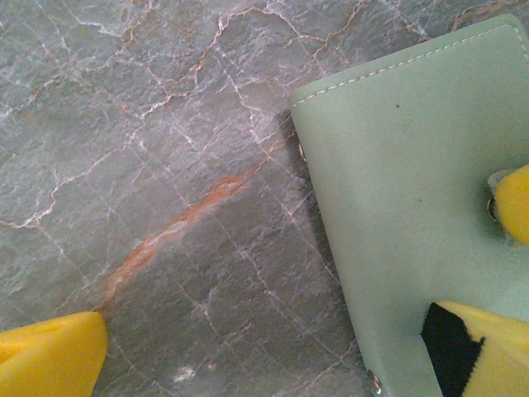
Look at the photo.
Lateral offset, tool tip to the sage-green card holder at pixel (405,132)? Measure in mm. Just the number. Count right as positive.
38

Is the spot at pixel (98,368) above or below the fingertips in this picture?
below

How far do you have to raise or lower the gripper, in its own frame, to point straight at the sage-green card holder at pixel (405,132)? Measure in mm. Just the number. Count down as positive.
-50

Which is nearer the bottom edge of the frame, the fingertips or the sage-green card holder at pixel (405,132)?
the fingertips

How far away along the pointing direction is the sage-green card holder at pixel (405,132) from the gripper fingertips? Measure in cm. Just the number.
1.9

